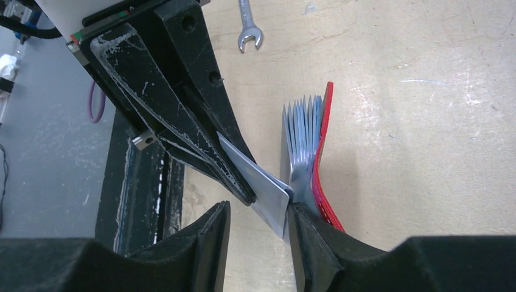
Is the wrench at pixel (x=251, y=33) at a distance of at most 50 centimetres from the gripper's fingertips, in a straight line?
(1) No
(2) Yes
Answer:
2
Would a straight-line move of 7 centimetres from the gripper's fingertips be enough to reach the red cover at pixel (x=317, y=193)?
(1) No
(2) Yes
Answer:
2
